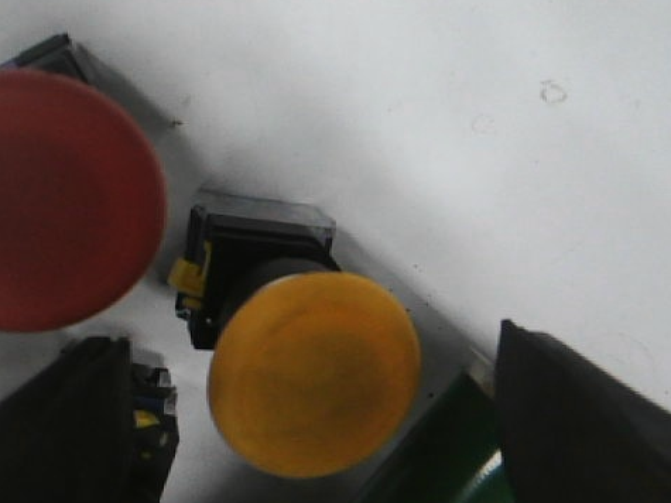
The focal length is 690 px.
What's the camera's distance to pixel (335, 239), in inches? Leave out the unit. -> 7.6
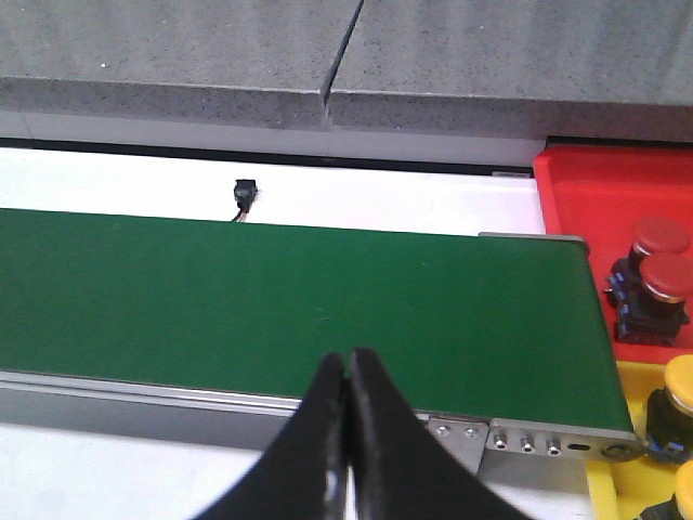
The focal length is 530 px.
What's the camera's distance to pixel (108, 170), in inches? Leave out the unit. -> 23.8
